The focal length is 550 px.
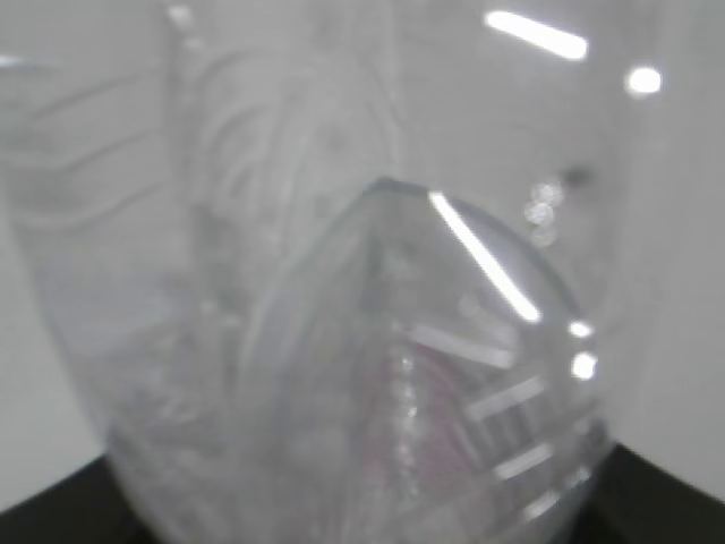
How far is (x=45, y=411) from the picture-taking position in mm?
178

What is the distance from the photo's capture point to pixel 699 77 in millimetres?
332

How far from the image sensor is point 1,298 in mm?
187
